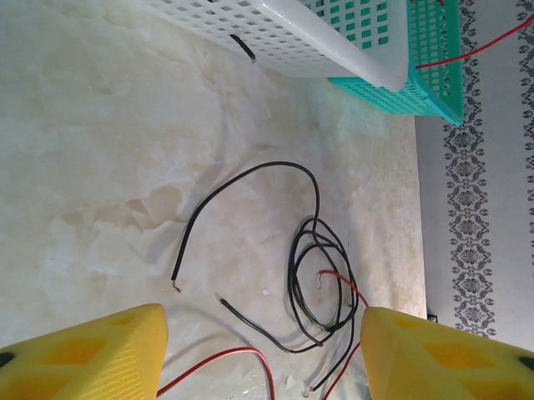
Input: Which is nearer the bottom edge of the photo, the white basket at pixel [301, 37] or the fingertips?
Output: the fingertips
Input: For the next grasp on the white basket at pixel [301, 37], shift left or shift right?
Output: right
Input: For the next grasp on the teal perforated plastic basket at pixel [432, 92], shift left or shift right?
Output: right
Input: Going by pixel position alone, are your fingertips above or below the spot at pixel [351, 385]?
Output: above
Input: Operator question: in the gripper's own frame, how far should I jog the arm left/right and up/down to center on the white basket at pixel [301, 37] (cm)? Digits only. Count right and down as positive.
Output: [1.9, -7.5]
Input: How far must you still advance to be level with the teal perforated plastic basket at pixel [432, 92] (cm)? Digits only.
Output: 29.6
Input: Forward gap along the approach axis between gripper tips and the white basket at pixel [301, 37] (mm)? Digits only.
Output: 120
